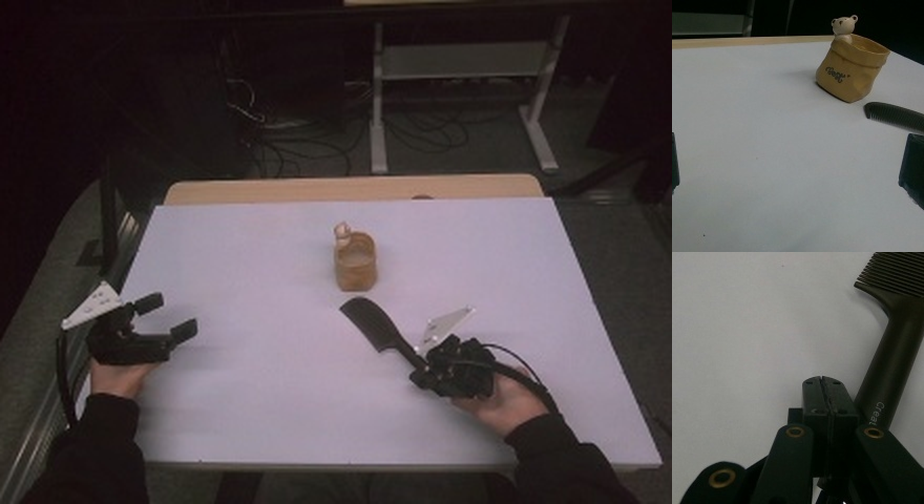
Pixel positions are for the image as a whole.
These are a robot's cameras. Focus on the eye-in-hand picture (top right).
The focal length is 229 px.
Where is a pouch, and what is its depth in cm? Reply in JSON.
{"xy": [852, 67], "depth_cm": 30.4}
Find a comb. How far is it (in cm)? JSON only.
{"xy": [908, 120], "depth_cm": 32.3}
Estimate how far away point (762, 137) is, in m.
0.237
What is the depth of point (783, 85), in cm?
33.5
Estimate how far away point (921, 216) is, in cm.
19.9
